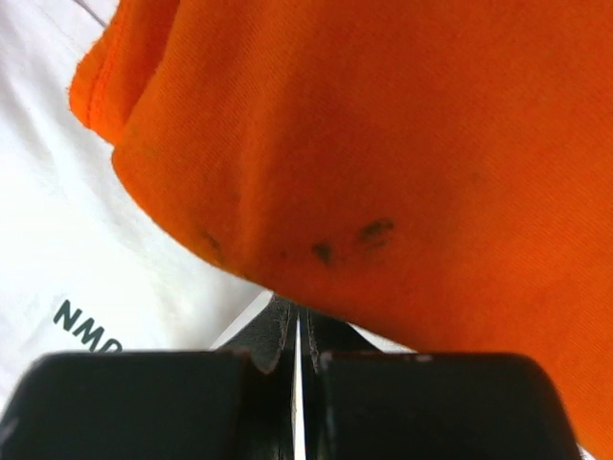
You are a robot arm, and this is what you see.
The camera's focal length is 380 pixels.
[INFO] pixel (299, 83) depth from viewpoint: 6.2 cm.
[INFO] true distance pixel (597, 365) to pixel (299, 83): 7.6 cm.
[INFO] pixel (41, 32) range from camera: 21.0 cm.
[INFO] straight-line distance pixel (497, 327) to pixel (479, 286): 1.0 cm.
[INFO] camera range to pixel (453, 251): 6.9 cm.
[INFO] deeper of pixel (497, 327) and pixel (163, 298): Pixel (163, 298).
[INFO] camera depth of pixel (479, 286): 7.1 cm.
